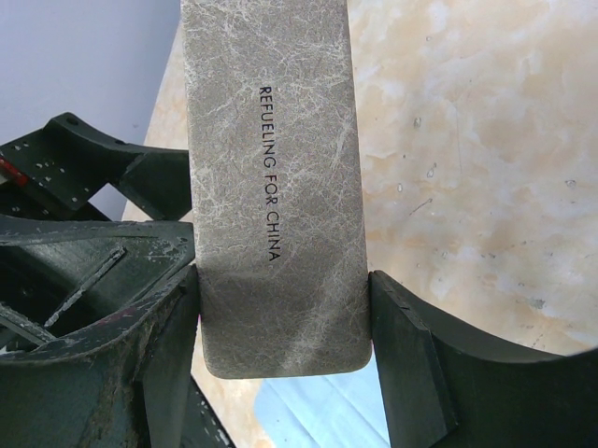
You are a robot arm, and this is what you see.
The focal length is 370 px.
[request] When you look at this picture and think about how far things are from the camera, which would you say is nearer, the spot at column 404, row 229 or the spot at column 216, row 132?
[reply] spot at column 216, row 132
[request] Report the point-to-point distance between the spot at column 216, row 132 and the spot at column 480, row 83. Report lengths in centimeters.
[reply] 18.3
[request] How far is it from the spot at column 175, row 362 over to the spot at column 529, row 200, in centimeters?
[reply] 20.1
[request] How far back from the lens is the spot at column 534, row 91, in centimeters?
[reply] 20.8
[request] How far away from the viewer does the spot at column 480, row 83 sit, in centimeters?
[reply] 23.0
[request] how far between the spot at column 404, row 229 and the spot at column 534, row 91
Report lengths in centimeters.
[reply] 11.2
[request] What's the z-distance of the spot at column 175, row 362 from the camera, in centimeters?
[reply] 10.0
